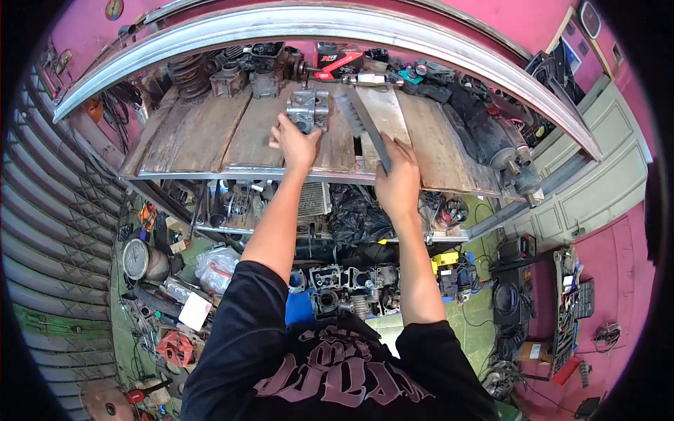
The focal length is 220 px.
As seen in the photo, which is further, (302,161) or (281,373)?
(302,161)

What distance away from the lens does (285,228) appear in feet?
1.229

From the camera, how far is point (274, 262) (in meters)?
0.332

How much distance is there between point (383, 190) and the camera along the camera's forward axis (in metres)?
0.350

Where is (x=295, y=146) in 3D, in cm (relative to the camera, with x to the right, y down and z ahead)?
(-7.5, -14.0, 44.5)

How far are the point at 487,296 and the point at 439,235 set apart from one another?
1.021m

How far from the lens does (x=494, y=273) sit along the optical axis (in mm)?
1453

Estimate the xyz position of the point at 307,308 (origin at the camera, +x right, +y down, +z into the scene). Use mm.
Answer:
(-104, 429, 883)

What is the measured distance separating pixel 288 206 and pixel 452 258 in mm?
922

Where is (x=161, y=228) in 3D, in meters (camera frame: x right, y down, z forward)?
(-1.460, 0.146, 1.447)

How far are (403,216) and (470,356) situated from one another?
68.06 inches

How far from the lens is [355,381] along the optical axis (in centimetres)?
22.7

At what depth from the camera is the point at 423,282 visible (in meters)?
0.340

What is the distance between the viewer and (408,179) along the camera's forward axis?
13.09 inches

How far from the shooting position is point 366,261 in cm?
133.0

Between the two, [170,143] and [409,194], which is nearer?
[409,194]

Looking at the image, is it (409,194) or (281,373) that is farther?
(409,194)

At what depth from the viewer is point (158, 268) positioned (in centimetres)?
122.9

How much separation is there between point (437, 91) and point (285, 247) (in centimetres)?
75.5

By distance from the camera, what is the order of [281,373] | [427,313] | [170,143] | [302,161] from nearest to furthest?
1. [281,373]
2. [427,313]
3. [302,161]
4. [170,143]

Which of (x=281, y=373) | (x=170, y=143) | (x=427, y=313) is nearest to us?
(x=281, y=373)

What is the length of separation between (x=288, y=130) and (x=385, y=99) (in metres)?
0.402

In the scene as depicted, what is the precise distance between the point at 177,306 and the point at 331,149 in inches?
46.92
